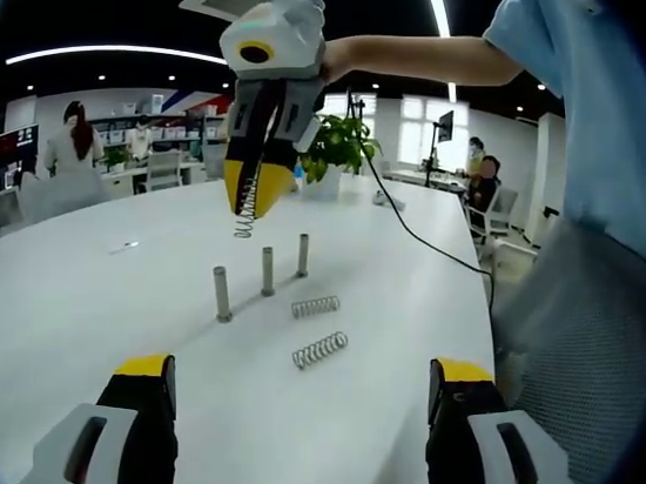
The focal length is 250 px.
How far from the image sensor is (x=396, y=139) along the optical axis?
4962mm

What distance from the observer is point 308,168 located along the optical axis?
780 mm

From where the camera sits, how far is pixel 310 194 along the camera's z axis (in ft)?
2.819

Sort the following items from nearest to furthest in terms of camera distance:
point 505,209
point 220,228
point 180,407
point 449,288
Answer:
1. point 180,407
2. point 449,288
3. point 220,228
4. point 505,209

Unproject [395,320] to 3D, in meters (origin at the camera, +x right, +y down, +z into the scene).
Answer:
(0.081, 0.086, 0.259)

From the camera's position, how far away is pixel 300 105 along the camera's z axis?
0.181m

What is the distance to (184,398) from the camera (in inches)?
5.32

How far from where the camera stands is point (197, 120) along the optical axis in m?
3.722

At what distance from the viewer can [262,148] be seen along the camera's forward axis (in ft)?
0.671

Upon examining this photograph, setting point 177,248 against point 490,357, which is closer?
point 490,357

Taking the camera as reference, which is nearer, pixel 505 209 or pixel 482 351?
pixel 482 351

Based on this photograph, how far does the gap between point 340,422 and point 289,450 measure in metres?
0.041

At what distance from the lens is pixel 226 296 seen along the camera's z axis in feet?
0.728

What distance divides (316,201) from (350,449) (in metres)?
0.756

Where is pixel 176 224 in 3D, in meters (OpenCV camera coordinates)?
(-0.334, -0.041, 0.500)

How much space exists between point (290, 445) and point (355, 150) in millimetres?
826

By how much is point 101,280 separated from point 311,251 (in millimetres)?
346

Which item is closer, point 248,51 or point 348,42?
point 248,51

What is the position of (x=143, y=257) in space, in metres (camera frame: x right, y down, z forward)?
(-0.292, 0.025, 0.330)

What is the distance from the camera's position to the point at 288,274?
13.38 inches

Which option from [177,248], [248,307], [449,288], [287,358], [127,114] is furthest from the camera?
[127,114]

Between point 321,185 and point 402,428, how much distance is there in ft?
2.556

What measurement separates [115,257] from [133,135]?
4474 mm
